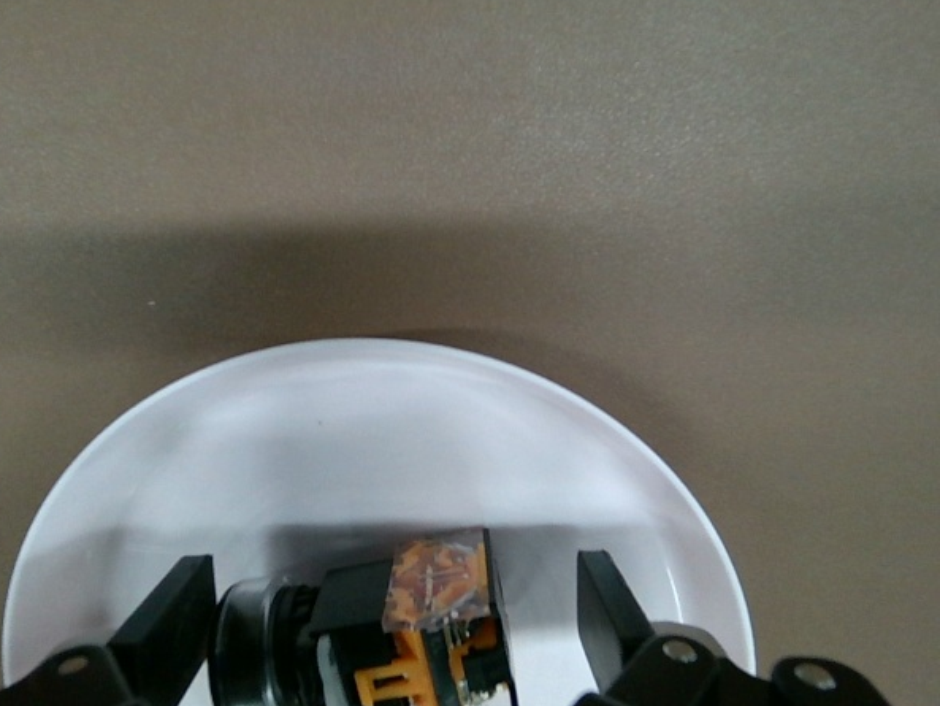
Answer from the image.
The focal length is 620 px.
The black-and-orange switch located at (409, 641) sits 5 inches from the camera.
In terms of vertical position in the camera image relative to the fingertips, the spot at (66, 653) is further down.
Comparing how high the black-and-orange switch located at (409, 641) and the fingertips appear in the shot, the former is lower.
